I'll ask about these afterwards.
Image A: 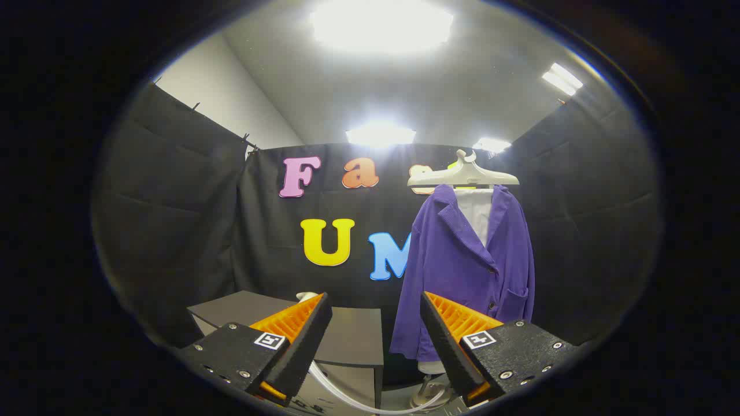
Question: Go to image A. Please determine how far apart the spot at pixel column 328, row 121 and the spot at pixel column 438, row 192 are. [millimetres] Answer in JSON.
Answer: {"estimate_mm": 2545}

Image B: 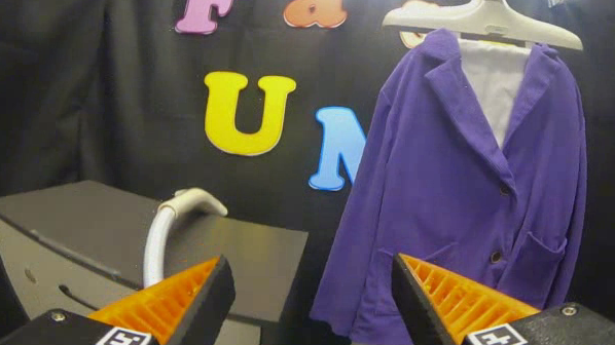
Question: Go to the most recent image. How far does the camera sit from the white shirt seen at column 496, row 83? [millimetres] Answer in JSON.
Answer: {"estimate_mm": 467}

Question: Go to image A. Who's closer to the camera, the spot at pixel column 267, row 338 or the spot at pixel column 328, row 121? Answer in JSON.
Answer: {"estimate": "spot at pixel column 267, row 338"}

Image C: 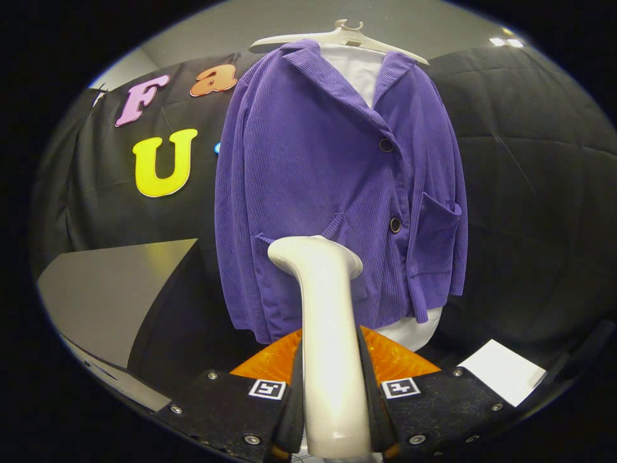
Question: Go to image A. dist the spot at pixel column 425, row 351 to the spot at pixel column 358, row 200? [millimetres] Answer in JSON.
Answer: {"estimate_mm": 986}

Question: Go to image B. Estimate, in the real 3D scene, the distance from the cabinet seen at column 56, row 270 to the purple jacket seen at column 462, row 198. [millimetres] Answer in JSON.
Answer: {"estimate_mm": 594}

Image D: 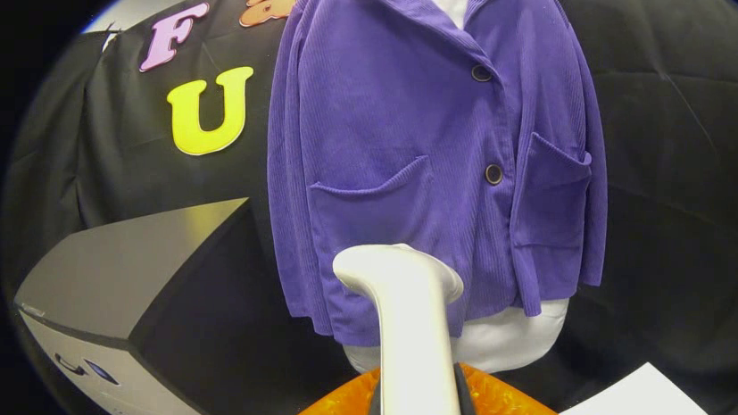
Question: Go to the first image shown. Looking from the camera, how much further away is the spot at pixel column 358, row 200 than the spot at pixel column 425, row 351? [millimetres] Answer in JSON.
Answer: {"estimate_mm": 790}

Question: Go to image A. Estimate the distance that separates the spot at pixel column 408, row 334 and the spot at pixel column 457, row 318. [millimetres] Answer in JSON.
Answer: {"estimate_mm": 436}

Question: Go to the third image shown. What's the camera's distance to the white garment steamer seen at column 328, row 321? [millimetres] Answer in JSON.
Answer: {"estimate_mm": 112}

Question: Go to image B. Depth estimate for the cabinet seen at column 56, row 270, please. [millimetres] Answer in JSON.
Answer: {"estimate_mm": 344}

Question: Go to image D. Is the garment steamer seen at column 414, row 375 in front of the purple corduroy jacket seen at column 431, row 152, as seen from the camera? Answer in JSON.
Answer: {"estimate": true}

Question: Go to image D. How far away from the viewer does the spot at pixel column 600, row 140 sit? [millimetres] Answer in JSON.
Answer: {"estimate_mm": 287}

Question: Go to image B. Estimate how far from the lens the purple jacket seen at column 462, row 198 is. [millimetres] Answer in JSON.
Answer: {"estimate_mm": 475}

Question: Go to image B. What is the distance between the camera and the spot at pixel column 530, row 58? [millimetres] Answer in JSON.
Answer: {"estimate_mm": 440}

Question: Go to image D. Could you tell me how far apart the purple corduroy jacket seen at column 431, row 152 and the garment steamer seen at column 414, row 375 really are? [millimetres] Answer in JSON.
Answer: {"estimate_mm": 255}

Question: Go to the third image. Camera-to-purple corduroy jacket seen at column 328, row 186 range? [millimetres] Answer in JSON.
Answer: {"estimate_mm": 268}

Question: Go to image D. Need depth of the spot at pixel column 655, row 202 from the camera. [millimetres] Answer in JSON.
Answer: {"estimate_mm": 460}

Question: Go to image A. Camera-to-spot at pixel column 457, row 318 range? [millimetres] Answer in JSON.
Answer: {"estimate_mm": 97}

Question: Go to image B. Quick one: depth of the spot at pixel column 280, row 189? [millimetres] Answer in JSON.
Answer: {"estimate_mm": 1154}

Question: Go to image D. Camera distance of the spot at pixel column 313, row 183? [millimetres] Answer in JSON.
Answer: {"estimate_mm": 299}

